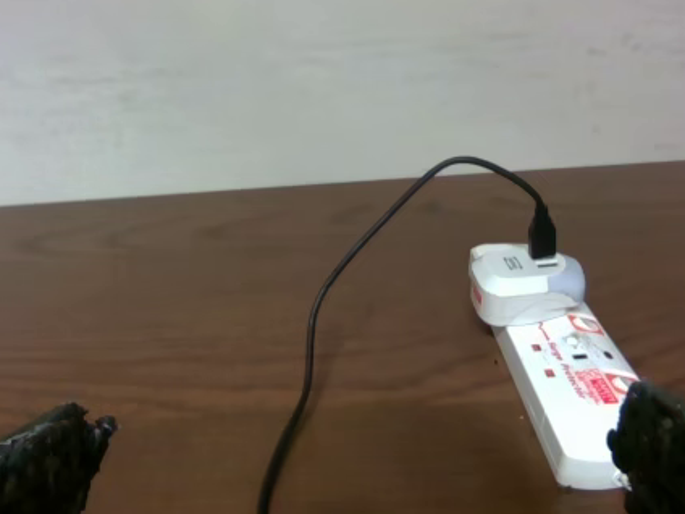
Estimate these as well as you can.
Comparing how far point column 209, row 105 and point column 432, row 322 are from the camera, the nearer is point column 432, row 322.
Of point column 29, row 464 and point column 437, row 94, the camera is farther from point column 437, row 94.
The camera is separated from point column 554, row 219 by 52.1 centimetres.
The Euclidean distance from point column 209, row 105 to point column 109, row 60 measures 11.3 centimetres.
The distance between the lens and point column 109, row 60 is 55.4 centimetres.
Point column 8, row 430 has a depth from the camera of 32.9 centimetres.
The segment joining point column 432, row 322 and point column 554, row 219 has a length of 21.3 centimetres.
A straight line from point column 8, row 430 to point column 29, row 464 would be 31.1 centimetres long.
